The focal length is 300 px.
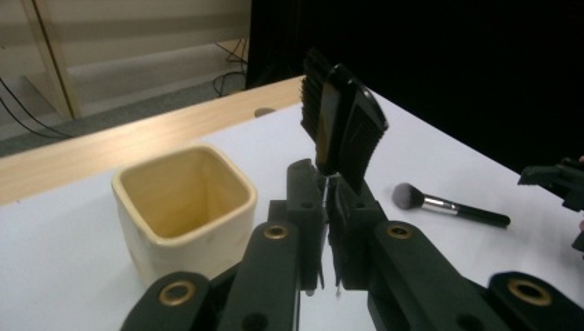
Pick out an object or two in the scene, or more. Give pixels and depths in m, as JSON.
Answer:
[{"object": "cream square cup", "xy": [182, 207], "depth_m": 0.271}, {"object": "flat black brush", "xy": [340, 127], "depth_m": 0.081}, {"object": "round powder brush", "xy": [448, 204], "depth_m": 0.397}]

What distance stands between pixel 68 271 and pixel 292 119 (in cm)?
35.5

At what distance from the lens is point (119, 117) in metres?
1.437

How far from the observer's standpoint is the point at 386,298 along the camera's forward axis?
0.070 metres

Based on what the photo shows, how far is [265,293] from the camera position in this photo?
0.178ft

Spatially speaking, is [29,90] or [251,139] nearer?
[251,139]

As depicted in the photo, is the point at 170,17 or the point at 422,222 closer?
the point at 422,222

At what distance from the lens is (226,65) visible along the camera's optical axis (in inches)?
78.37

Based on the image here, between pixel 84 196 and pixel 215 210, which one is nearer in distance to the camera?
pixel 215 210

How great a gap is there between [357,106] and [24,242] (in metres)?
0.325

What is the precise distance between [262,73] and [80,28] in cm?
77.3

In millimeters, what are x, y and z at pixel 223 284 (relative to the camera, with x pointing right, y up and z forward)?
(-15, -27, 67)

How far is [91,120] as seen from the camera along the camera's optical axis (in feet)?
4.533

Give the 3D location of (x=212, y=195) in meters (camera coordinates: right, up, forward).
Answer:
(-0.073, -0.027, 0.273)

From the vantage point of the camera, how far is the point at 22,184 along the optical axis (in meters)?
0.327

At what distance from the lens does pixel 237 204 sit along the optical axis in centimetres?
24.4

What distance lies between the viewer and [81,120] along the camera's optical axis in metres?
1.367

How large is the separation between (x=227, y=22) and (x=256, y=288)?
6.120 feet
